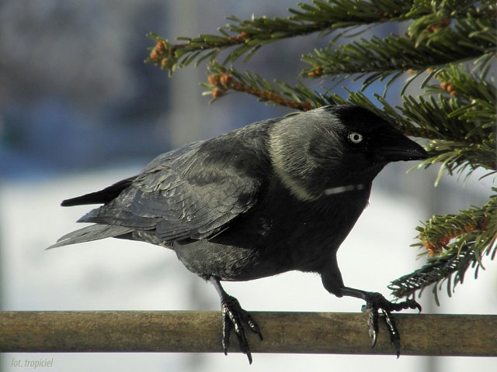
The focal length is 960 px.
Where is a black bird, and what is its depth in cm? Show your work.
Position in the image: (258, 204)
Opposite edges: (50, 247), (426, 154)
Apparent span = √((426 − 50)² + (247 − 154)²) = 387 px
True span ≈ 30.0 cm
Distance = focal length × true span / apparent span = 960 × 30.0 / 387 = 74.4 cm
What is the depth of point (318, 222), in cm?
72.0
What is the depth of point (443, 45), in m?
0.559
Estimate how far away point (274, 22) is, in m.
0.586
